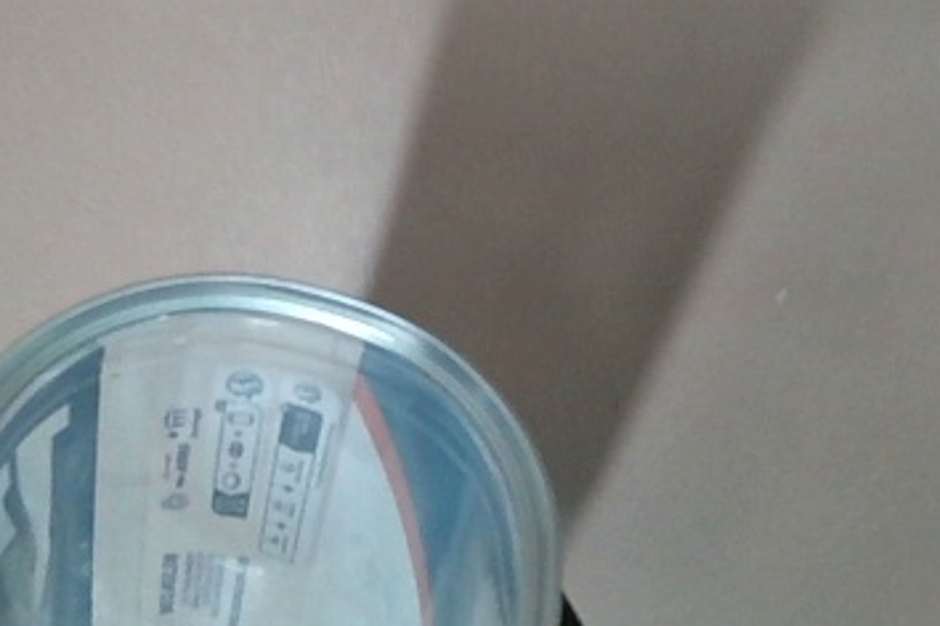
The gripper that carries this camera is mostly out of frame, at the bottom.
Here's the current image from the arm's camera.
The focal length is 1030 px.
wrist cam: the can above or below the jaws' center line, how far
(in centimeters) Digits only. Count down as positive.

-0.7

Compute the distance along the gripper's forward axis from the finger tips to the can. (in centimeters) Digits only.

0.5

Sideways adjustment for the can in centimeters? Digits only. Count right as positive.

-0.3

